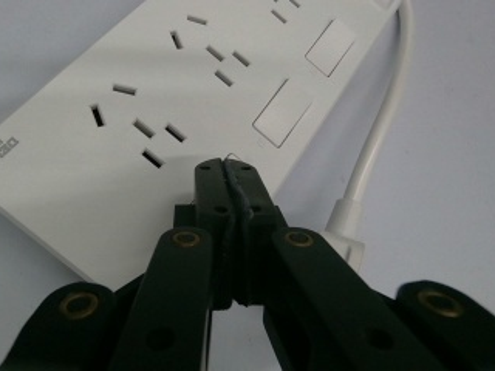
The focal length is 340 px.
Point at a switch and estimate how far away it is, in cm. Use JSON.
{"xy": [330, 48], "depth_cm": 14.9}
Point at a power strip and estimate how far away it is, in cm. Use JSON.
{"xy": [212, 79], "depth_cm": 12.9}
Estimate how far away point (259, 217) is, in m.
0.078
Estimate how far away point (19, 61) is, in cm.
13.4
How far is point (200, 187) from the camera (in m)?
0.089
